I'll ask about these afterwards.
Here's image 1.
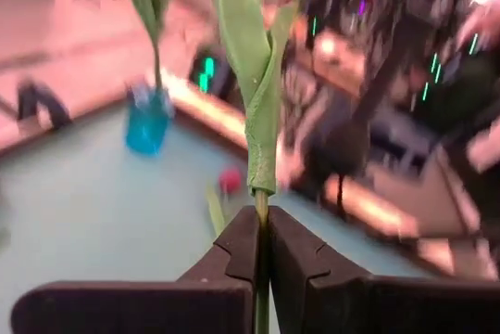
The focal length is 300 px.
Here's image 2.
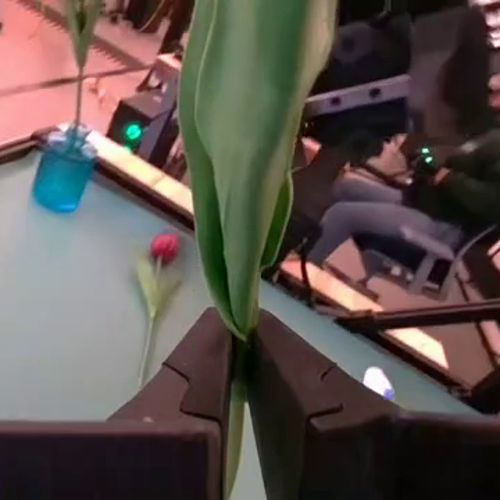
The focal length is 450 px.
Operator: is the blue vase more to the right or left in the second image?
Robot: left
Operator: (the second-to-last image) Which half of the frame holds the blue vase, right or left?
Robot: left
